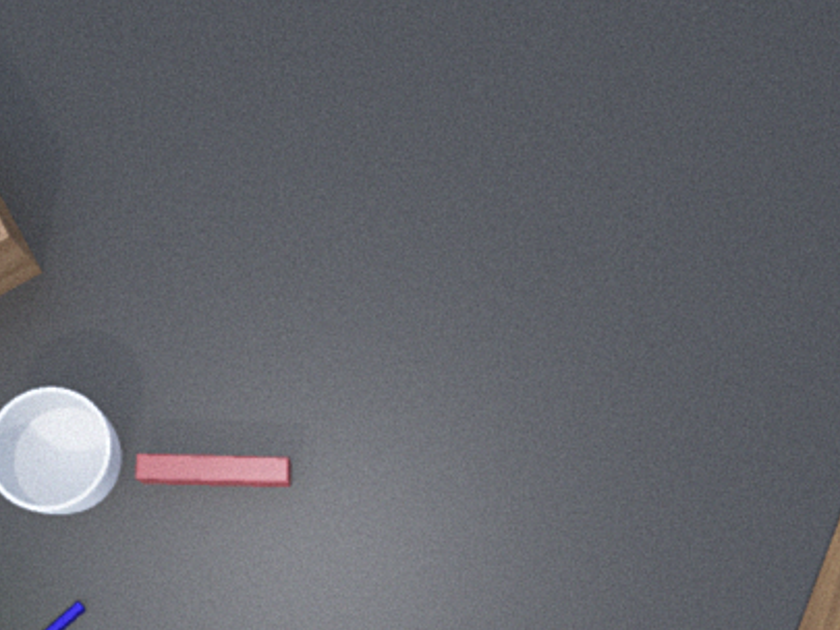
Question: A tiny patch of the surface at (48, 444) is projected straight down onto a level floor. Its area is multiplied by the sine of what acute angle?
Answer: 90 deg.

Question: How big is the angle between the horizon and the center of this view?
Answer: 76 deg.

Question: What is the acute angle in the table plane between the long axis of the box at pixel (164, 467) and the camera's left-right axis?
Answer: 1 deg.

